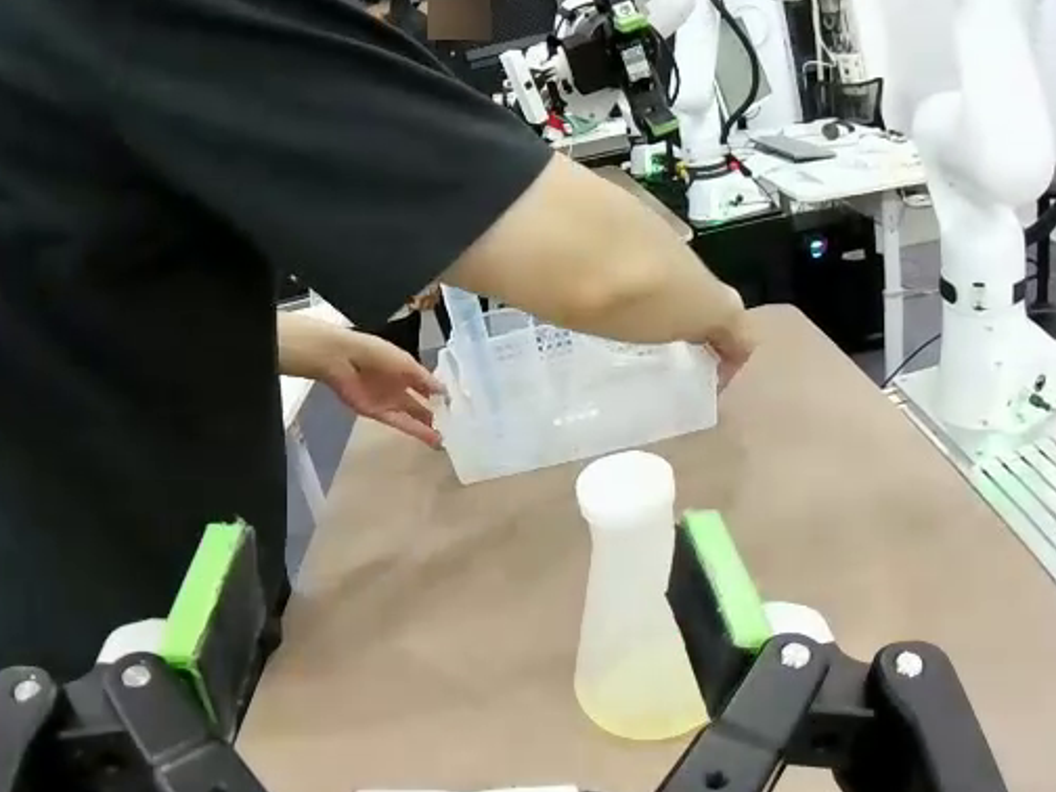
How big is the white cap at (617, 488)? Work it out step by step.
Real size ≈ 5.1 cm
Edge pixels: (577, 488), (673, 488)
Apparent size = 673 - 577 = 96 px
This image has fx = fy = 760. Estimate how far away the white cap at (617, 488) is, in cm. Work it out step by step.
Distance from the camera = focal length * real size / apparent size = 760 * 5.1 / 96 = 40.4 cm
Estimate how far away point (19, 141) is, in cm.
34.6
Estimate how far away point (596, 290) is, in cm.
44.6
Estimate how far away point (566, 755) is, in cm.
41.1
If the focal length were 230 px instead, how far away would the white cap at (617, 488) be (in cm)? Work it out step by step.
Distance from the camera = focal length * real size / apparent size = 230 * 5.1 / 96 = 12.2 cm
